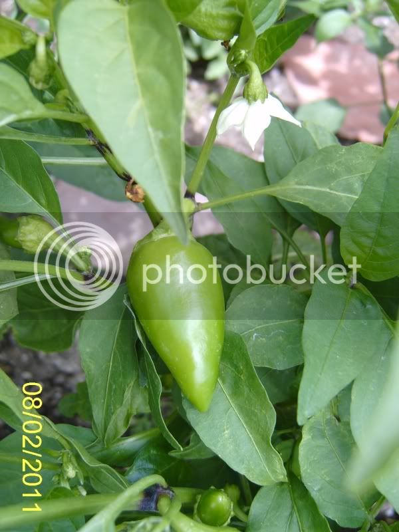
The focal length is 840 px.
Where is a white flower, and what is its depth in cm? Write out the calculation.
Location: (253, 117)
Edge pixels: (217, 123), (288, 112)
Apparent span = sqrt((288 - 217)**2 + (123 - 112)**2) = 72 px
Physical span ~ 2.2 cm
Distance = focal length * physical span / apparent span = 840 * 2.2 / 72 = 25.7 cm
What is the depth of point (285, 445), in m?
0.30
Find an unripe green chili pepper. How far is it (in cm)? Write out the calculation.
Location: (180, 309)
Edge pixels: (157, 227), (207, 409)
Apparent span = sqrt((207 - 157)**2 + (409 - 227)**2) = 189 px
Physical span ~ 5.8 cm
Distance = focal length * physical span / apparent span = 840 * 5.8 / 189 = 25.8 cm
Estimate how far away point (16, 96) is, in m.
0.23
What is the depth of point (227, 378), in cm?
26.9
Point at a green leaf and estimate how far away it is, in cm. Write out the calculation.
Location: (110, 366)
Edge pixels: (112, 441), (116, 290)
Apparent span = sqrt((116 - 112)**2 + (441 - 290)**2) = 151 px
Physical span ~ 5.1 cm
Distance = focal length * physical span / apparent span = 840 * 5.1 / 151 = 28.4 cm
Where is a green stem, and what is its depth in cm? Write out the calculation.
Location: (211, 136)
Edge pixels: (189, 192), (233, 76)
Apparent span = sqrt((233 - 189)**2 + (192 - 76)**2) = 124 px
Physical span ~ 4.0 cm
Distance = focal length * physical span / apparent span = 840 * 4.0 / 124 = 27.1 cm
